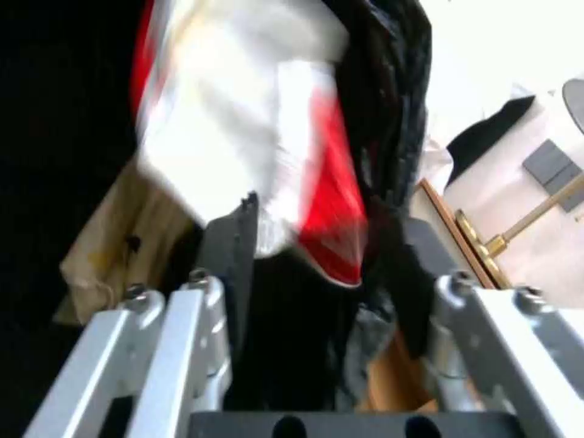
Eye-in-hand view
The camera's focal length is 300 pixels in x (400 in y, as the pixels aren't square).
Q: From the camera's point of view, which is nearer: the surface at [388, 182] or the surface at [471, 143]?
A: The surface at [388, 182].
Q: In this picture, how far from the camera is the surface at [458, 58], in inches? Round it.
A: About 36 inches.
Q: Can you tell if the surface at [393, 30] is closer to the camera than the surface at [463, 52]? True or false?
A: True.
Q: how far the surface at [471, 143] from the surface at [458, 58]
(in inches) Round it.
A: About 10 inches.
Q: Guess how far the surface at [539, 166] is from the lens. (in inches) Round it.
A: About 37 inches.
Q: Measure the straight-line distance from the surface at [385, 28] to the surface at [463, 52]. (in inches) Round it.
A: About 39 inches.
